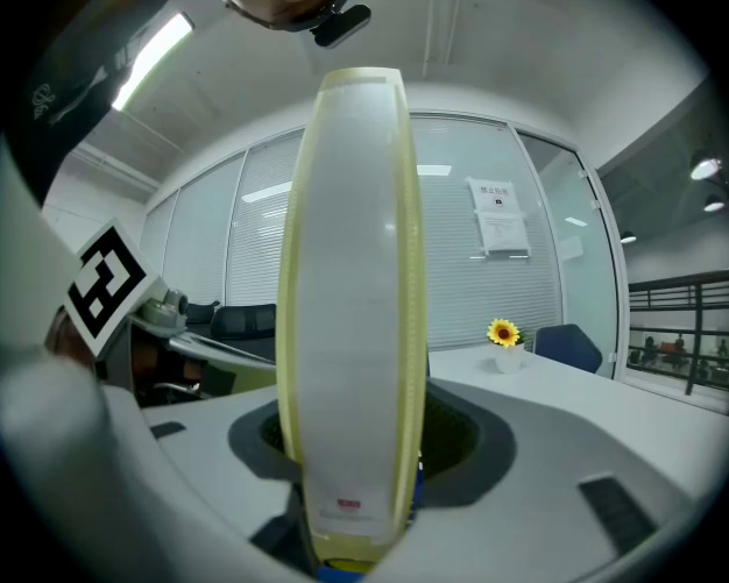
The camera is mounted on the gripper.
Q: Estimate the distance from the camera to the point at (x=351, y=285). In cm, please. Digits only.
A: 6.6
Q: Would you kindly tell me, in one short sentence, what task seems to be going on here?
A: A gripper seems to be holding or handling a tall, pale object with yellow edges above a white table.
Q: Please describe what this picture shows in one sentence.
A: A fisheye view of an office shows a tall whitish object with yellow edges in front of the camera, with a white table, a potted sunflower, chairs and a glass partition behind it.
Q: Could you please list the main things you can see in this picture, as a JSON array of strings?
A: ["tall whitish panel with yellow edges", "sunflower in a white pot", "white table", "office chairs", "black and white square marker", "glass partition with blinds", "paper notice", "ceiling lights", "railing"]
